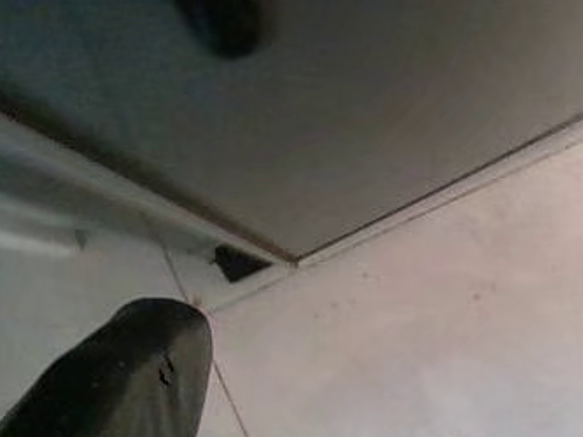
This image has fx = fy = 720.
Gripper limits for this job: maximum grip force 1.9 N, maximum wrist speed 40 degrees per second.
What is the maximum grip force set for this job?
1.9 N
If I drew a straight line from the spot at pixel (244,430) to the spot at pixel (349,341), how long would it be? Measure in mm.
124 millimeters.
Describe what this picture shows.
A dim, blurry close-up shows the corner of a grey panel with a pale edge above a light surface crossed by a thin dark line, with dark rounded tips at the bottom left and the top.
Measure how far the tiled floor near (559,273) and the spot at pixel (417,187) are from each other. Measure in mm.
155 millimeters.
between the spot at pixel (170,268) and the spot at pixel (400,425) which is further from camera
The spot at pixel (170,268).
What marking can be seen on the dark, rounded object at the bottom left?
It has a small, dark, irregular mark near its rounded end.
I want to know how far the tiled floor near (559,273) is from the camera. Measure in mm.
612 millimeters.
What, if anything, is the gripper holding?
Nothing visible
